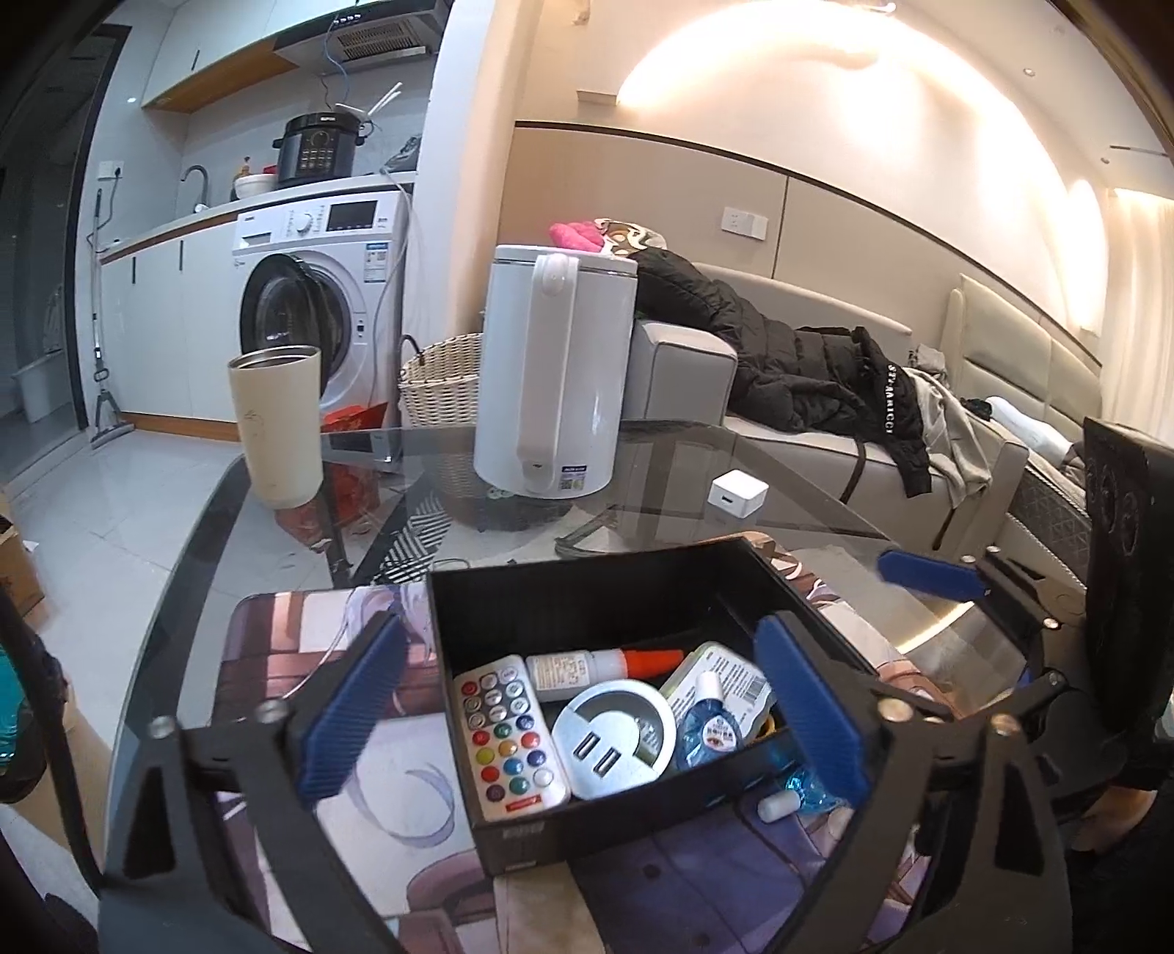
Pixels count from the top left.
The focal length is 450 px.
If I put my fingers on the right side of the white kettle, from the camera's view, are they between the white kettle and the beige tumbler? Answer: no
With the camera turned upside down around its lens axis, which side of the beige tumbler would the white kettle be on, left or right? Answer: left
